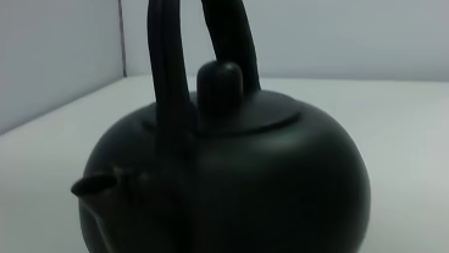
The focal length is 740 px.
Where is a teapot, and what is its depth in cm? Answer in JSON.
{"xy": [228, 213], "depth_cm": 29.3}
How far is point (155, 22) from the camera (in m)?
0.30
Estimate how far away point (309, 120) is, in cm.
32.6
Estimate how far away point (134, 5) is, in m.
0.81
